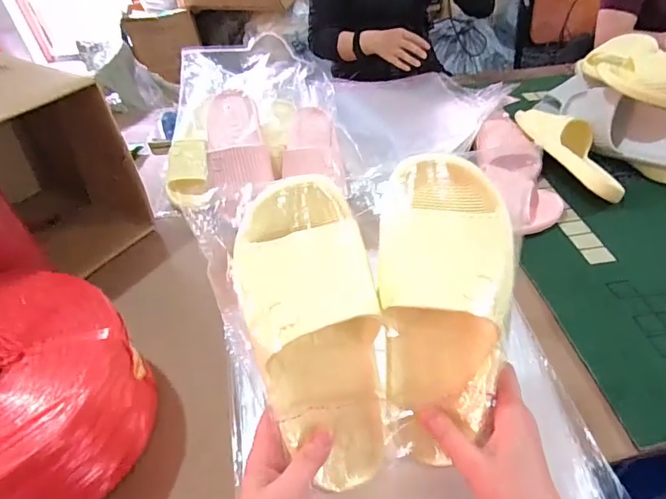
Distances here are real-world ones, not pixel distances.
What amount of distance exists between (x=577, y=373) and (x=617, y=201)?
0.33 metres

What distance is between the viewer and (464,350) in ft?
1.15

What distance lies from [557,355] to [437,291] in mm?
271

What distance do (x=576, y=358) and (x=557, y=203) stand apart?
0.883 feet

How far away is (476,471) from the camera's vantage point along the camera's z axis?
343mm

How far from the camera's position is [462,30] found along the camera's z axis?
2.50 m

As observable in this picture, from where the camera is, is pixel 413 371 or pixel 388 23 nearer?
pixel 413 371

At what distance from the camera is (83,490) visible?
42.6 cm

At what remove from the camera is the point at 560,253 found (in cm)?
63.1

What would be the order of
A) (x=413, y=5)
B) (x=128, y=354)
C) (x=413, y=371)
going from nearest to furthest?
(x=413, y=371), (x=128, y=354), (x=413, y=5)

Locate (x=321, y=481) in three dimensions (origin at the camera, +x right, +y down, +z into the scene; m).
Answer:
(-0.008, 0.185, 0.365)

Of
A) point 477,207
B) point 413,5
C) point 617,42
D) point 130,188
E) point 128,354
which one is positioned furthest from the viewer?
point 413,5

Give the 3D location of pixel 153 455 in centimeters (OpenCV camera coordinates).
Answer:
(-18.7, 21.6, 49.3)

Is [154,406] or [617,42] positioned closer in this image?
[154,406]

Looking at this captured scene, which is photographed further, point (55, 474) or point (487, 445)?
point (55, 474)

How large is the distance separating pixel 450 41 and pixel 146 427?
2607 millimetres

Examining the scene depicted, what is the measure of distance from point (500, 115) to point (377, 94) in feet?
0.96

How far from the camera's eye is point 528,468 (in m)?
0.34

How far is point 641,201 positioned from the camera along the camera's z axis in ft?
2.19

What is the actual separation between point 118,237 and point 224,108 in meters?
0.27

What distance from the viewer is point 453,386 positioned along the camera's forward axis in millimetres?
365

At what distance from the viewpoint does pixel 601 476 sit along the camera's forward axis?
39.1 centimetres

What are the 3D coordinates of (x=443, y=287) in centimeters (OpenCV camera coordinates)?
(8.1, 2.8, 32.7)
